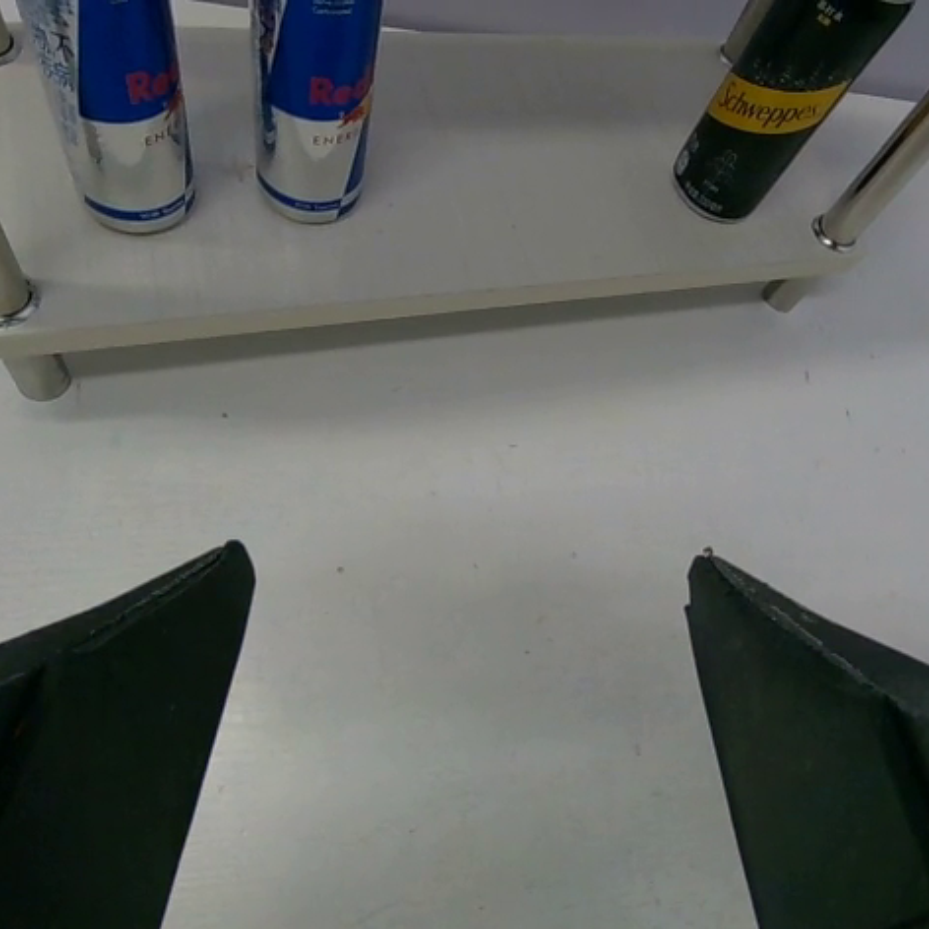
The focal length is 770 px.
The off-center distance of the shelf leg at (847,215) from the gripper centerline is 213 millimetres right.
Distance from the fingertips to the blue can at (313,44): 248 millimetres.
